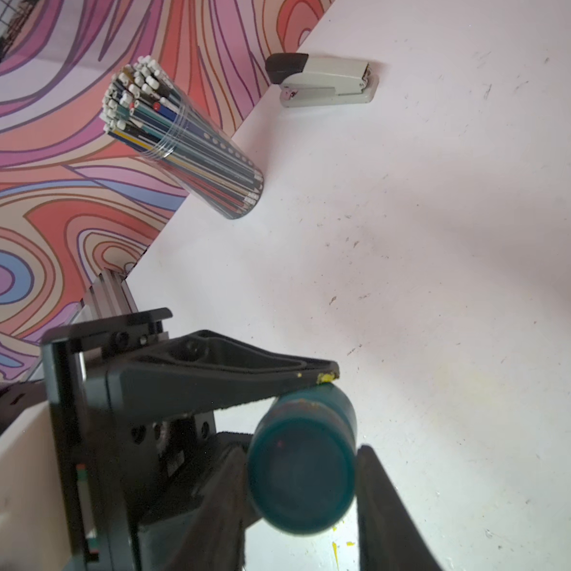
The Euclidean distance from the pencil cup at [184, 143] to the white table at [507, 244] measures 34.3 cm.
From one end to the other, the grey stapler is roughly 14.6 cm.
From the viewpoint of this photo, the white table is 28.6 cm away.
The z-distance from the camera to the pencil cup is 36.4 cm.
